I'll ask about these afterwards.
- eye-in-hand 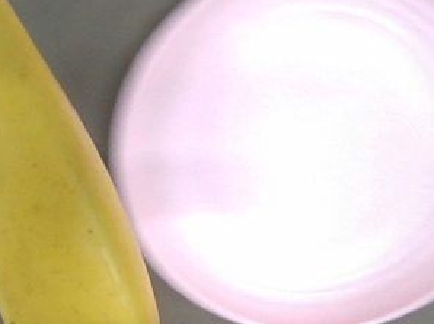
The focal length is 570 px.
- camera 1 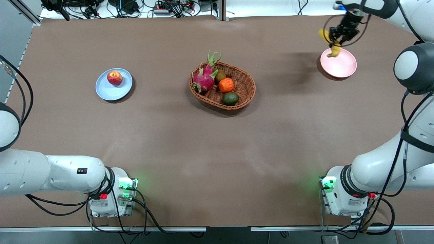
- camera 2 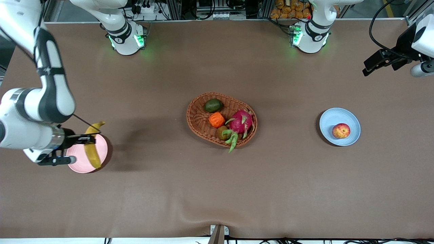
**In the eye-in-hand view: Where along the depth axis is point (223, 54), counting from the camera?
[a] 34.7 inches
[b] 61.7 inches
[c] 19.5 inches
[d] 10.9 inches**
[d] 10.9 inches

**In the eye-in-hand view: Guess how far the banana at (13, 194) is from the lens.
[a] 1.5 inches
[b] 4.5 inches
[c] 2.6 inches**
[b] 4.5 inches

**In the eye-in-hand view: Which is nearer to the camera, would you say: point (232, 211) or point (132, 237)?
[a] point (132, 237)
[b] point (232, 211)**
[a] point (132, 237)

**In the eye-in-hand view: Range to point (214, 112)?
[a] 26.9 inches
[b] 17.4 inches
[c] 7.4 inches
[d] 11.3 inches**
[d] 11.3 inches

